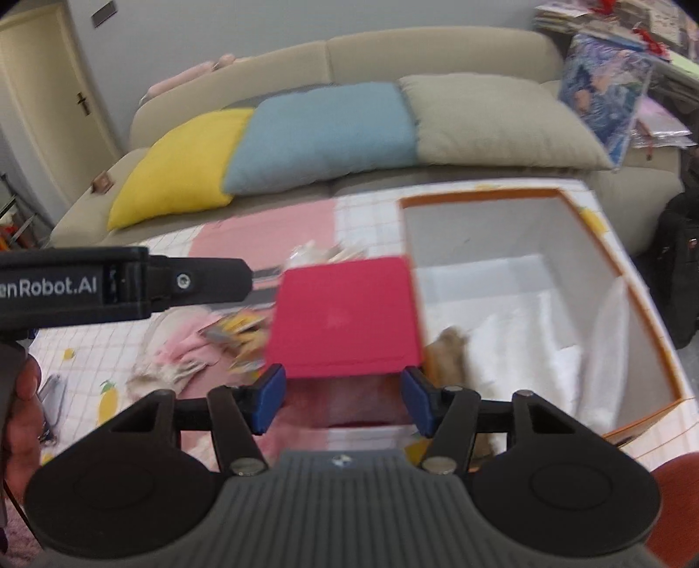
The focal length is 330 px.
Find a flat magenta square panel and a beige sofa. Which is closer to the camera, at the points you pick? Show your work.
Flat magenta square panel: pixel (344, 316), depth ≈ 26.2 cm
Beige sofa: pixel (437, 47), depth ≈ 94.7 cm
Compare the depths: 26.2 < 94.7
Closer to the camera: flat magenta square panel
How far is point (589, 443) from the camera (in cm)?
5.3
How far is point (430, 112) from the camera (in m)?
0.586
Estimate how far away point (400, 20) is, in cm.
99.8
